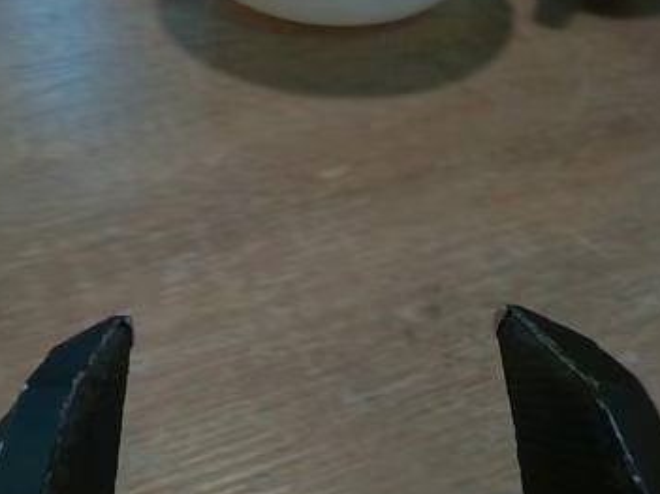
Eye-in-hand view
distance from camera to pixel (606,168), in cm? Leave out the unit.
28.3
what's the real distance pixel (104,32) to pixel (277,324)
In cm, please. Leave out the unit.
16.6
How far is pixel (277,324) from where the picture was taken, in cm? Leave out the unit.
21.9
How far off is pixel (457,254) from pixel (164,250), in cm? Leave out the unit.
9.1
